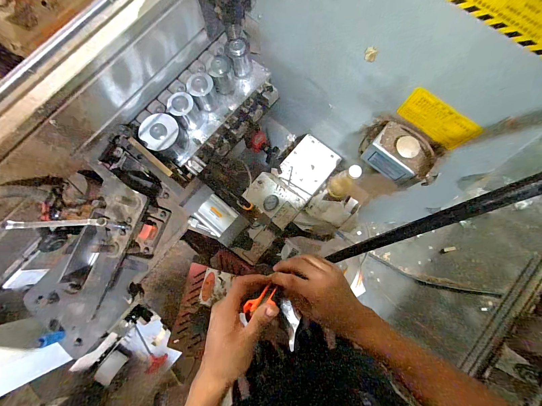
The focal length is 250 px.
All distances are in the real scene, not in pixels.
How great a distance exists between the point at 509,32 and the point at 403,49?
18.0 centimetres

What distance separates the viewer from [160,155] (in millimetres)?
638

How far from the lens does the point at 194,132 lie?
69.1 cm

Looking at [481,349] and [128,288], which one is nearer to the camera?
[128,288]

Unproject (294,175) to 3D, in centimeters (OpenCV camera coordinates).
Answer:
(8.3, -9.4, 86.5)

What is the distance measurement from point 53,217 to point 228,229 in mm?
362

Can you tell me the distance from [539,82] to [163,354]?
1.132 m

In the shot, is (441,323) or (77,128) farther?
(441,323)

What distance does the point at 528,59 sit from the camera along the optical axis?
0.356m

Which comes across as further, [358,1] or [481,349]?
[481,349]

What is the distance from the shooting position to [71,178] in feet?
1.796

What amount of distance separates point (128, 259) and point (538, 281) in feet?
4.709

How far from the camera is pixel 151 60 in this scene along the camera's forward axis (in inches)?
21.35

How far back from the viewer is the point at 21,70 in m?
0.400

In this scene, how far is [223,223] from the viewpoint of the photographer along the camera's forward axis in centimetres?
55.9

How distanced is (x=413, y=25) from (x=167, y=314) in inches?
32.34

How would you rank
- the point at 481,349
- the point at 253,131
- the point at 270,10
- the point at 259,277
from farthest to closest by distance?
1. the point at 481,349
2. the point at 253,131
3. the point at 270,10
4. the point at 259,277

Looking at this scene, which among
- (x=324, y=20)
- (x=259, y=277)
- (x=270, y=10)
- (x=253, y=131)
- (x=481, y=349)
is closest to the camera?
(x=259, y=277)

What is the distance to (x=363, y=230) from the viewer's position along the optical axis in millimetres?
1586

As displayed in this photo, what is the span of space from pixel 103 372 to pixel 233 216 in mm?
682

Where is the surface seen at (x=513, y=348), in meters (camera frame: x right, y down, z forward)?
(0.836, 0.503, 0.861)

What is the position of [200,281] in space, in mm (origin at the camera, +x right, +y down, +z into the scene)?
(-181, 199, 636)

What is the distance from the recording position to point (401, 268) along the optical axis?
147.0 cm
